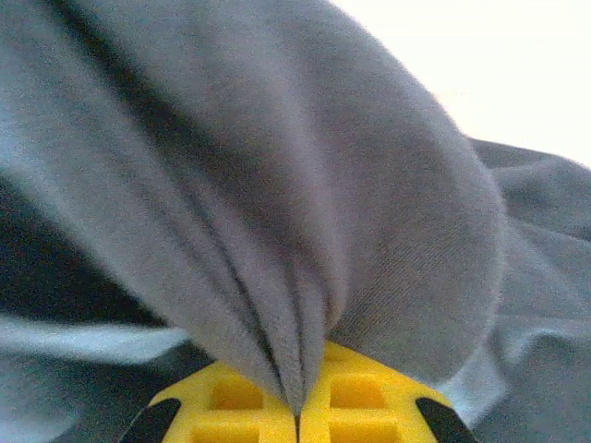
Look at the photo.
Operator: Which of the surface at column 408, row 107 or the surface at column 416, row 65 is the shorter distance from the camera?
Robot: the surface at column 408, row 107
Operator: Need to know the nearer one: the surface at column 349, row 398 or the surface at column 585, row 145.
Robot: the surface at column 349, row 398
Operator: Looking at this photo, what's the depth of the surface at column 256, row 207? [centimetres]
Robot: 8.8 cm
Operator: How far does the camera sit from the surface at column 349, row 397? [centimetres]
Robot: 7.3 cm
Operator: Estimate how far from the lens the surface at column 257, row 242 is. [centimetres]
Robot: 8.3 cm
Operator: how far the surface at column 257, row 242 from the surface at column 349, row 398
[centimetres]
Robot: 3.8 cm
